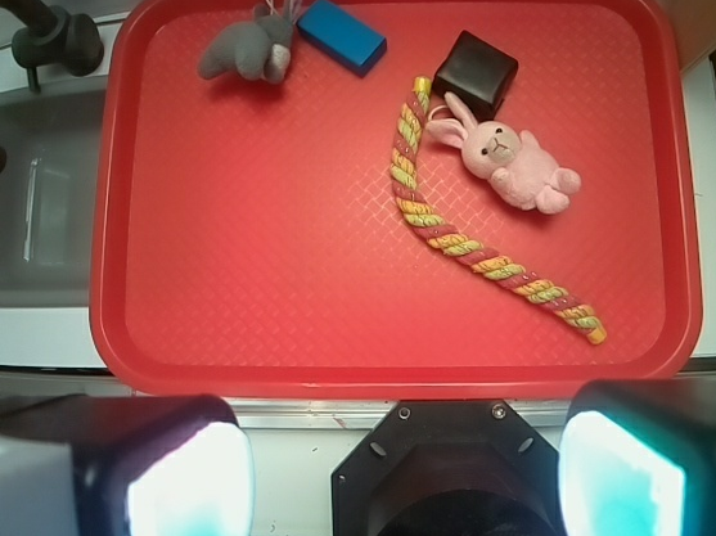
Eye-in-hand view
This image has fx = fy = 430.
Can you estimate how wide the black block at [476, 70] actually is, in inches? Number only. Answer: 1.9
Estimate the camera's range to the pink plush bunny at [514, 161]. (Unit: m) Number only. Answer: 0.265
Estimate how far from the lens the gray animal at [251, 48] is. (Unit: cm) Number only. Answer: 25.9
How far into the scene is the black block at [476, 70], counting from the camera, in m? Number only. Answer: 0.280
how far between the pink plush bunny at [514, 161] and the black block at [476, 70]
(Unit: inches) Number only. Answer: 2.8
